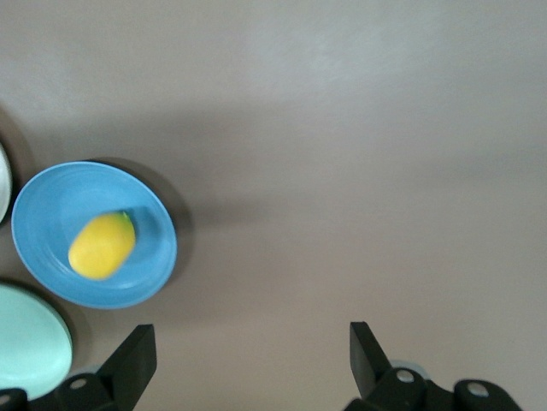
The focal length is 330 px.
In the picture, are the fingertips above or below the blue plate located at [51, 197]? Below.
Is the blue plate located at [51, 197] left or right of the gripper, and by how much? Left 26.7 centimeters.
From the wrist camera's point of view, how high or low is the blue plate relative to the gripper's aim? Up 4.3 centimeters.
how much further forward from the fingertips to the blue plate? About 25.5 centimeters.
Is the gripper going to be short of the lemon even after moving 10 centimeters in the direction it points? Yep.
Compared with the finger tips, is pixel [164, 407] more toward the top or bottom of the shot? Bottom.
